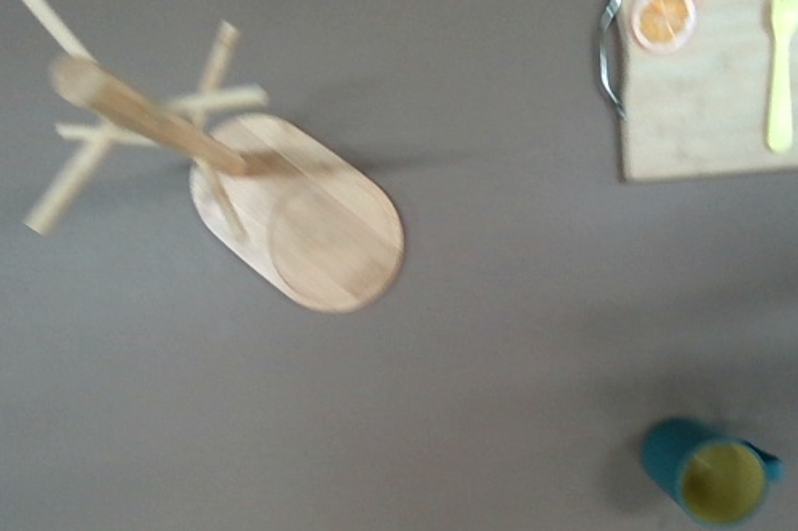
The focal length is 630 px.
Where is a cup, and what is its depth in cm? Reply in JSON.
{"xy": [716, 475], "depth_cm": 60.8}
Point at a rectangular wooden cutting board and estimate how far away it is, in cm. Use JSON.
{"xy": [695, 98], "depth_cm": 58.9}
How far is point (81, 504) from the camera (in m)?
0.64
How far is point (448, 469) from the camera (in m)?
0.64
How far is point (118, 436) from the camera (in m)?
0.63
